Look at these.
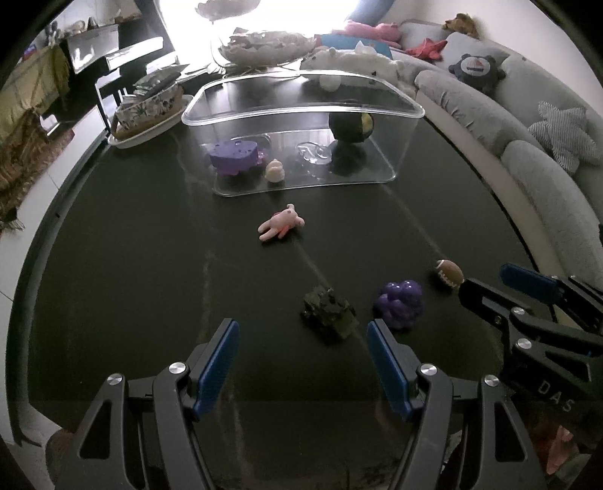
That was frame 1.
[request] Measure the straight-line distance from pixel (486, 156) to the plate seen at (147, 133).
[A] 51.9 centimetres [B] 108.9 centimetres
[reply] [B]
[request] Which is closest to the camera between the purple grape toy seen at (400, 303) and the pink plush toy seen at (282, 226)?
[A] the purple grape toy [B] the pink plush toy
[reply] [A]
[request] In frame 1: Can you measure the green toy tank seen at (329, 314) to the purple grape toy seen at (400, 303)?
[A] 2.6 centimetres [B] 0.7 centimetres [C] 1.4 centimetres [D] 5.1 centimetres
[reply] [D]
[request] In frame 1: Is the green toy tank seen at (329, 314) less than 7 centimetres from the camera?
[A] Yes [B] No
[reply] [B]
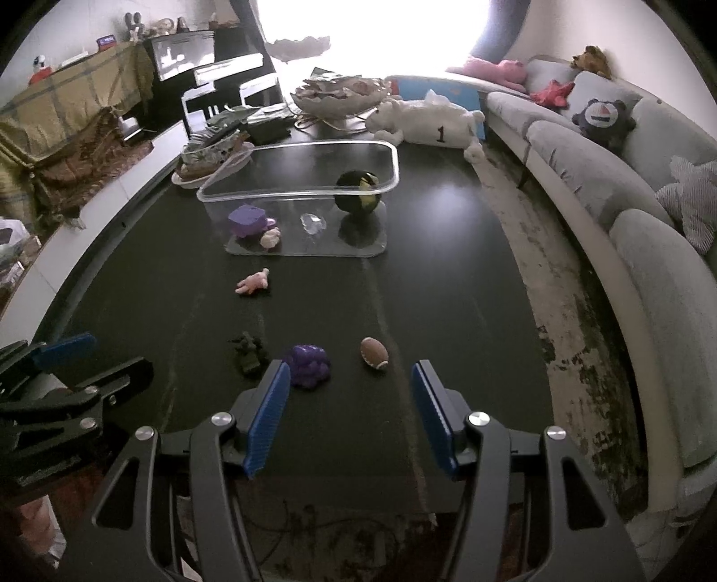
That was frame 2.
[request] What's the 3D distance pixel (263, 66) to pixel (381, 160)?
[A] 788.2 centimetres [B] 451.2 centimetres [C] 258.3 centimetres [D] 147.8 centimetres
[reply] [C]
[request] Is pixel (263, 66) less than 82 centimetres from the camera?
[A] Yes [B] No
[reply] [B]
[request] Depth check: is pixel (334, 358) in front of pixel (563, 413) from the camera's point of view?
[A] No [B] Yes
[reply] [B]
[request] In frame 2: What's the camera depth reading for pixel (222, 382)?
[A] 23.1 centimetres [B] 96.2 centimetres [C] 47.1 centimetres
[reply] [A]
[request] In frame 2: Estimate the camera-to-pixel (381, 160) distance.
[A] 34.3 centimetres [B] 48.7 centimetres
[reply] [A]
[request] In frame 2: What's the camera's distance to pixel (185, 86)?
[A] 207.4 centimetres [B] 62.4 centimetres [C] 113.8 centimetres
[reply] [C]
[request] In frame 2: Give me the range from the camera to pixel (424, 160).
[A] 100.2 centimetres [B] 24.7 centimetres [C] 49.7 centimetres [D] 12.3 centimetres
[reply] [C]
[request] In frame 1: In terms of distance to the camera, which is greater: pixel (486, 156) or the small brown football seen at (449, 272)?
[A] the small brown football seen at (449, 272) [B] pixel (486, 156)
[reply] [B]
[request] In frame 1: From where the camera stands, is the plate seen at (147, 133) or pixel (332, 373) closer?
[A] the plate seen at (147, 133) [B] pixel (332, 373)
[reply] [B]
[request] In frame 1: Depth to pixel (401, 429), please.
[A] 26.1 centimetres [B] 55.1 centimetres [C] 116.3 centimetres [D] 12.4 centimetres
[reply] [D]
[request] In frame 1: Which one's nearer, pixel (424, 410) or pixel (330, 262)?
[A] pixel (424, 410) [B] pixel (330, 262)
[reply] [A]
